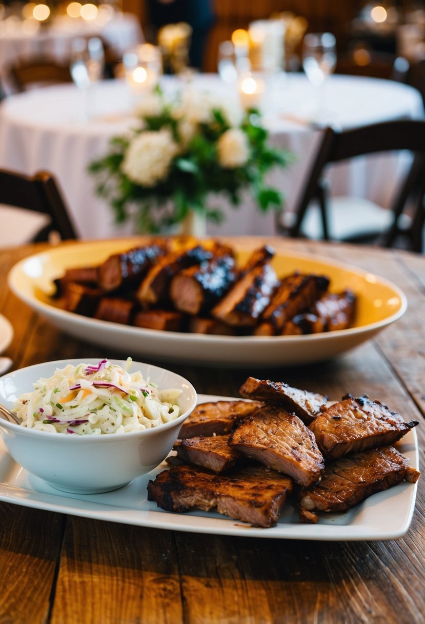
[INFO] the wine glass @ [319, 61] depth from viewpoint: 8.7 feet
[INFO] 3D distance between the lit candle @ [251, 92] and the wine glass @ [319, 61]: 0.6 feet
[INFO] farther from viewpoint the glass votive holder @ [142, 69] vs the spot at [335, 381]: the glass votive holder @ [142, 69]
[INFO] the lit candle @ [251, 92] camera distance: 8.5 feet
[INFO] the spot at [77, 259] depth (from camera): 5.7 feet
